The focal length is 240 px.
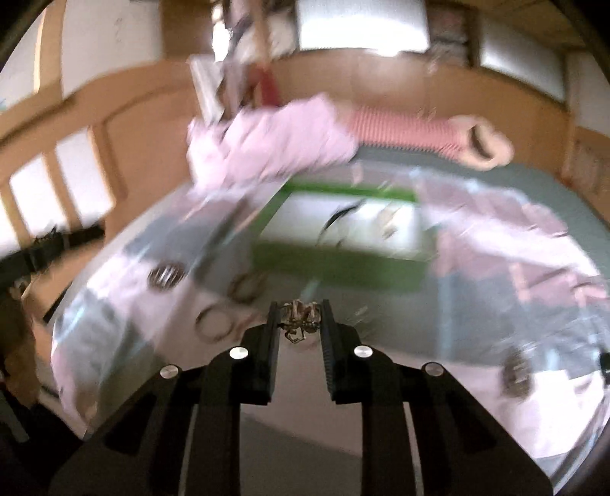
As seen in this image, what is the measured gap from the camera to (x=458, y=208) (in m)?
0.490

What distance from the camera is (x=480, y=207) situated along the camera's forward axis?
49.2cm

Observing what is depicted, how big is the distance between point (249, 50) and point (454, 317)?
1488 millimetres

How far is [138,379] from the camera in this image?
0.750 feet

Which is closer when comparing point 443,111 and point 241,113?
point 241,113

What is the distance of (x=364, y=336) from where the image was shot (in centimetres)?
27.6

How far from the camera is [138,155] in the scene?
506 mm

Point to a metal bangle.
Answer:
[217,322]

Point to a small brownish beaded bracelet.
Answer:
(299, 321)

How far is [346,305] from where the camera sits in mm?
318

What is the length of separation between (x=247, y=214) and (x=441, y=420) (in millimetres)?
536

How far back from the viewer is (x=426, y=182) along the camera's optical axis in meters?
0.614

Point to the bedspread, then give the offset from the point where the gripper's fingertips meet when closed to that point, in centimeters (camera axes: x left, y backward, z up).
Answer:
[496, 305], offset (-30.2, -13.4, -5.2)

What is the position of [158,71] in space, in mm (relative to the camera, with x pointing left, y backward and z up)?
(428, -450, 531)

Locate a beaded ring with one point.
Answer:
(248,286)

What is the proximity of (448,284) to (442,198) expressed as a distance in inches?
12.86

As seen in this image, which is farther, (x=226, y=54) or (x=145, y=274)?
(x=226, y=54)

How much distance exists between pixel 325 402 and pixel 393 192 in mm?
390

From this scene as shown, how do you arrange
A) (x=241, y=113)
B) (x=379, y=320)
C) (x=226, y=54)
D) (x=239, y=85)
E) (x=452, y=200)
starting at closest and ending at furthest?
(x=379, y=320) → (x=452, y=200) → (x=241, y=113) → (x=239, y=85) → (x=226, y=54)

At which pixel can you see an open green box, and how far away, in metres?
(336, 267), 0.331 metres

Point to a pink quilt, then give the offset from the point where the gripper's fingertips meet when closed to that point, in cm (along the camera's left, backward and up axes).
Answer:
(275, 145), offset (8.0, -52.9, 34.7)

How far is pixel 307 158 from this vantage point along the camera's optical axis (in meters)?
0.684

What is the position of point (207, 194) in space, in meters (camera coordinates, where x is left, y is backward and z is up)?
(0.284, -0.658, 0.164)
